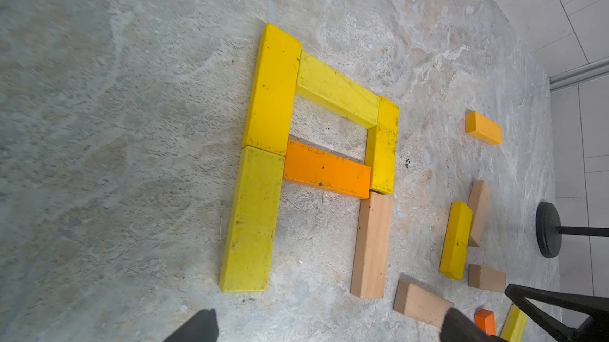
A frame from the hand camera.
* **the paler yellow bar near <245, 270> measured width (cm):** 2.9
* **line length the paler yellow bar near <245, 270> to the scuffed orange block near <480, 127> (cm):** 36.3
